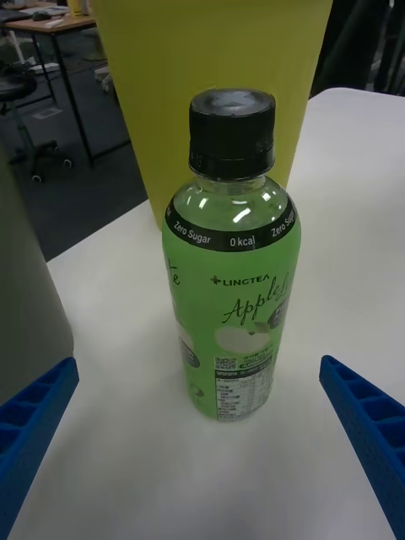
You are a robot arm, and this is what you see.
Question: Test: the bottle at (231, 250) width greater than 0.1 m? True or false?
Answer: false

Question: Would you mind estimating how wide the black cap is?
Answer: 0.029 m

Question: Looking at this photo, what's the depth of the bottle at (231, 250)?
Answer: 0.124 m

